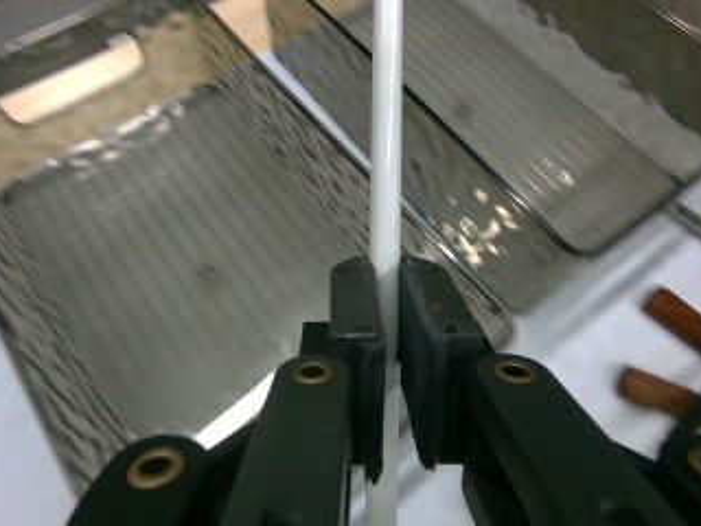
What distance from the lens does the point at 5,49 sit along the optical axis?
0.239 m

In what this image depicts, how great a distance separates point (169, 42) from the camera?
0.285 metres

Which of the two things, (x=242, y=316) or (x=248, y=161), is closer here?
(x=242, y=316)

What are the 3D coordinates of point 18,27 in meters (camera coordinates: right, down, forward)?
(-0.257, -0.182, 0.362)

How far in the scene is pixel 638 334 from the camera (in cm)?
25.5

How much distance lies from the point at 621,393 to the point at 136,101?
33.0cm

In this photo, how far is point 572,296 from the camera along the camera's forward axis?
0.264 meters

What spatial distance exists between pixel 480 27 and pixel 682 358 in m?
0.262

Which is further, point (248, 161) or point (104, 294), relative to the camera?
point (248, 161)

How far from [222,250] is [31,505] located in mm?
149

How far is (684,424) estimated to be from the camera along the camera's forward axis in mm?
227

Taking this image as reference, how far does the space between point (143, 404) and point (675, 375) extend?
0.271 meters

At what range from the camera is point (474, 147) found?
0.307 metres

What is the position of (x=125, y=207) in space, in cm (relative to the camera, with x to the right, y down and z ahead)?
(-13.4, -3.3, 28.2)

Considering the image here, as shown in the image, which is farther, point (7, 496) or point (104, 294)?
point (104, 294)

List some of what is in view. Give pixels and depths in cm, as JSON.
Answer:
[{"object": "white chopstick", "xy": [386, 154], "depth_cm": 9.0}]

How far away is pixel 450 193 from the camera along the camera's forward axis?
0.243 metres

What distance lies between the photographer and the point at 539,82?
0.333 m
